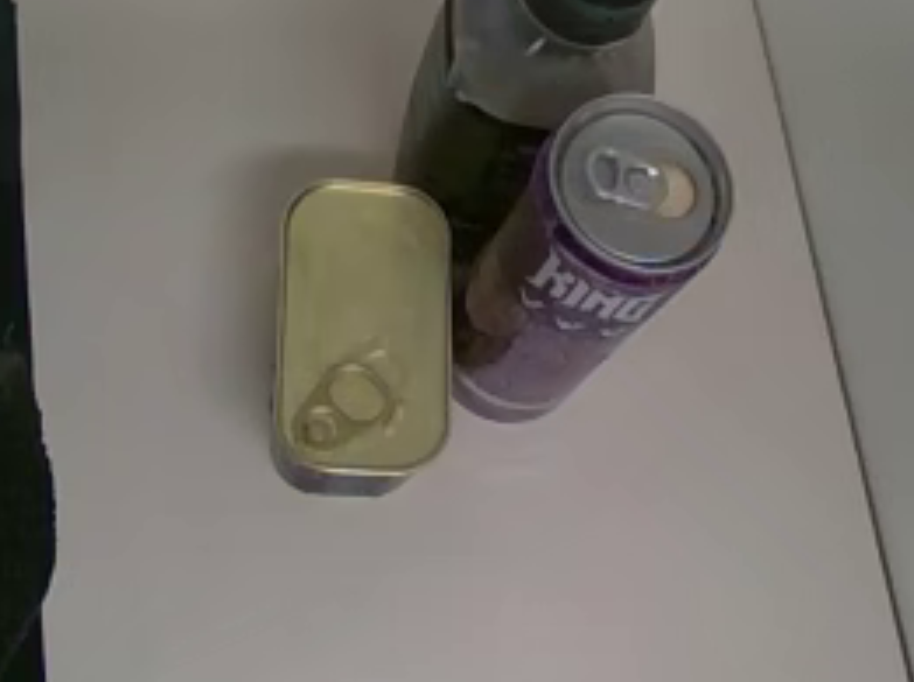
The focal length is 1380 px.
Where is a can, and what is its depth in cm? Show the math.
Location: (618, 222)
Opposite edges: (520, 203), (642, 324)
Apparent size = √((642 − 520)² + (324 − 203)²) = 172 px
Real size ≈ 5.0 cm
Depth = focal length × real size / apparent size = 1380 × 5.0 / 172 = 40.1 cm
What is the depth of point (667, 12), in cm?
59.5
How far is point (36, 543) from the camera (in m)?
0.105
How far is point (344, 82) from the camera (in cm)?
53.3
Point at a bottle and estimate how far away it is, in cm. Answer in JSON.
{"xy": [537, 36], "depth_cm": 40.2}
